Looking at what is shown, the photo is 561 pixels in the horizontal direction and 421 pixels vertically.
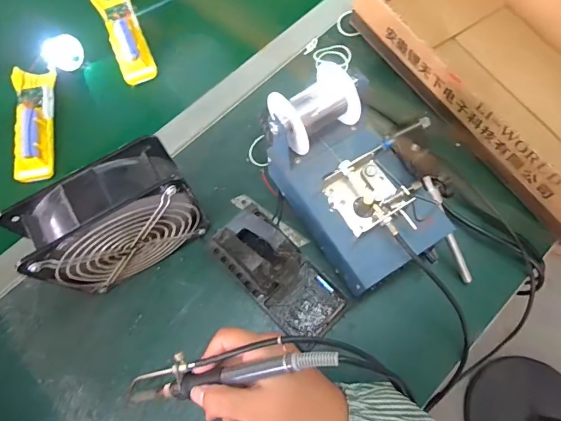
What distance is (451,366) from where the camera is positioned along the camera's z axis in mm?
423

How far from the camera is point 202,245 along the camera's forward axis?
1.530 feet

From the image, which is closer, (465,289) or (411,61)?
(465,289)

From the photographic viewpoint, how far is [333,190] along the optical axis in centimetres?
41.5

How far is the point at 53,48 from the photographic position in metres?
0.541

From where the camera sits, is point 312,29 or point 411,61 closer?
point 411,61

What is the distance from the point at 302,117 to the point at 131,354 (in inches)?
11.86

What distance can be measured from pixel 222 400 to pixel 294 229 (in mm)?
220

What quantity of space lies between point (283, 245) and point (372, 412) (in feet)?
0.541

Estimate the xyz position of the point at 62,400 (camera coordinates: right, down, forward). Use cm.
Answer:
(-22.3, 19.4, 41.5)

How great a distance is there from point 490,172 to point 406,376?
10.40 inches

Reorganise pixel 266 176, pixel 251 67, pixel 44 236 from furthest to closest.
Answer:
pixel 251 67 → pixel 266 176 → pixel 44 236

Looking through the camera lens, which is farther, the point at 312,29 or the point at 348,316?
the point at 312,29

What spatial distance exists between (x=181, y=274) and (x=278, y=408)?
0.670 ft

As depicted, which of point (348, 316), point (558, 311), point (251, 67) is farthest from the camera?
point (558, 311)

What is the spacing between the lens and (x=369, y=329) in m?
0.437

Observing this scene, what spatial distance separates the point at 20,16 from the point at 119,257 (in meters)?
0.612

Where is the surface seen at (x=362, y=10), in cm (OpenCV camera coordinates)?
(10.7, -26.0, 52.6)

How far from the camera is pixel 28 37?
76.3cm

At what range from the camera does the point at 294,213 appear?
1.565ft

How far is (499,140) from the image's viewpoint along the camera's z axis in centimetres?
44.7

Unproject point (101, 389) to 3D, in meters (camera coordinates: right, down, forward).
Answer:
(-0.184, 0.184, 0.416)

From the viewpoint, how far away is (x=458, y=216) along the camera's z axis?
1.572 feet
